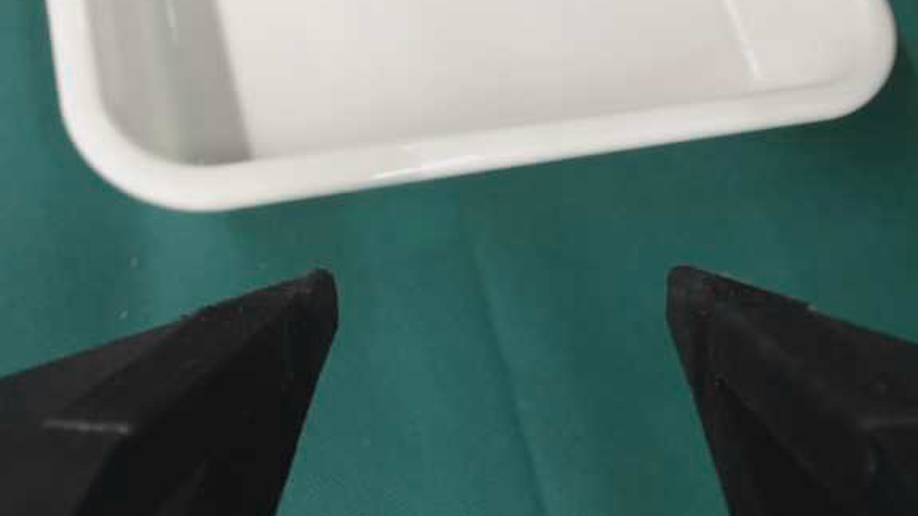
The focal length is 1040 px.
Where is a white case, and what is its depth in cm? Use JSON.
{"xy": [478, 165], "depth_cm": 25.5}
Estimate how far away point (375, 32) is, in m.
0.306
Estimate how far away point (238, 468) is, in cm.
12.6
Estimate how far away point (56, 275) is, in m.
0.264
